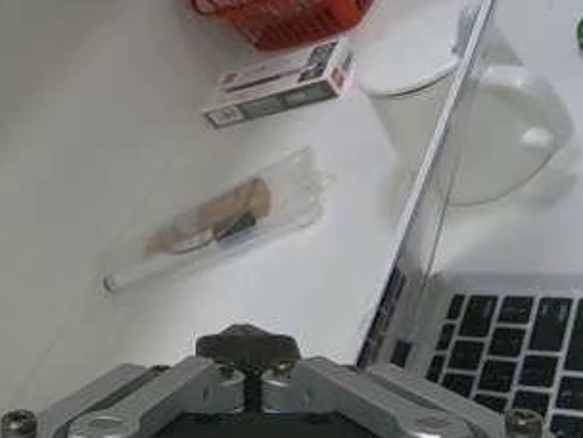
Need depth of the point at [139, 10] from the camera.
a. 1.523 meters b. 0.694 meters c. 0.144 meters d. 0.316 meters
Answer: b.
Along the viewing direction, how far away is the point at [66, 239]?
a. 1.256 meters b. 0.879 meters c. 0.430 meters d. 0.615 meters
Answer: d.
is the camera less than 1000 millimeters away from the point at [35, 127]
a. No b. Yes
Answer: b.
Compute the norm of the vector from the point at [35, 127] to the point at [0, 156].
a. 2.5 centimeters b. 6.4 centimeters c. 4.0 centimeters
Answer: c.
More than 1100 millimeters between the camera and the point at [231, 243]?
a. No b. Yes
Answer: a.
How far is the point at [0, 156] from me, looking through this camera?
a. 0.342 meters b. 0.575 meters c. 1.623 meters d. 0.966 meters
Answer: b.
